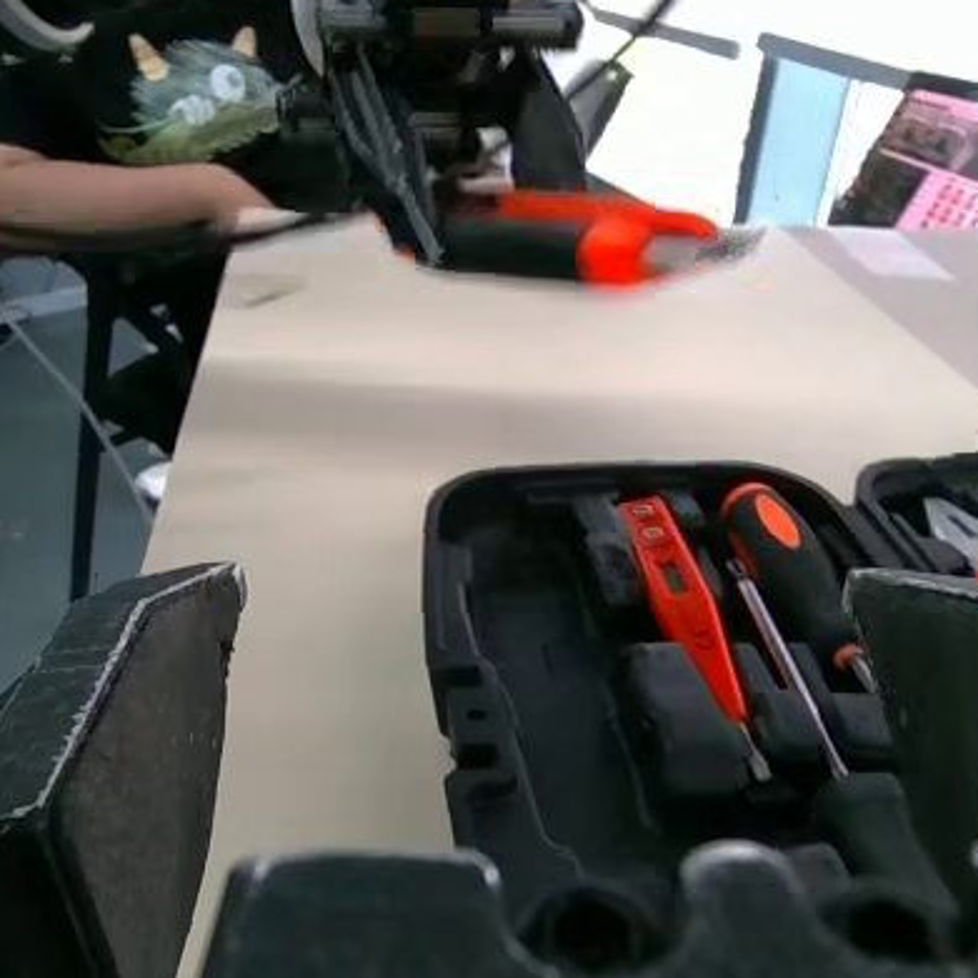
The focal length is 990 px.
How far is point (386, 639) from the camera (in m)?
0.300
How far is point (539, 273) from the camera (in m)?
0.287
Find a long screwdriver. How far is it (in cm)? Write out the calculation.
Position in the image: (781, 554)
Edges: (776, 609), (835, 570)
Apparent size = sqrt((835 - 776)^2 + (609 - 570)^2) = 71 px
Actual size ≈ 2.3 cm
Depth = focal length * actual size / apparent size = 990 * 2.3 / 71 = 32.1 cm
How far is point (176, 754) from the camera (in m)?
0.079
